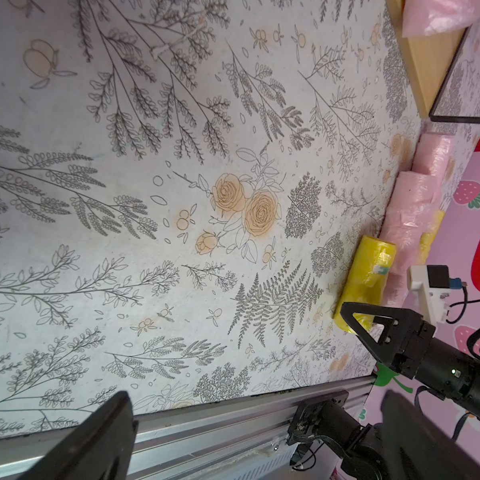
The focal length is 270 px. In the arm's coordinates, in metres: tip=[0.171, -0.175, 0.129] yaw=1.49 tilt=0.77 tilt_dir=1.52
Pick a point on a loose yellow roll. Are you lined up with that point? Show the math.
Loose yellow roll: pixel (365, 282)
Spot straight below the gripper: (134, 272)
Gap right in the picture ≈ 0.281 m
Gap up in the picture ≈ -0.115 m
Picture right, in the arm's axes = (cos(yaw), sin(yaw)) = (cos(1.49), sin(1.49)) = (0.081, 0.997)
Picture up, in the arm's axes = (-sin(yaw), cos(yaw)) = (-0.997, 0.081)
Move = gap right · picture right + gap up · picture up = 0.281 · (0.081, 0.997) + (-0.115) · (-0.997, 0.081) = (0.137, 0.271) m
Goal = tip + move = (0.171, -0.175) + (0.137, 0.271) = (0.308, 0.096) m
Distance to move = √(0.137² + 0.271²) = 0.304 m
Lined up (within 0.02 m)? 0.304 ≥ 0.02, so no
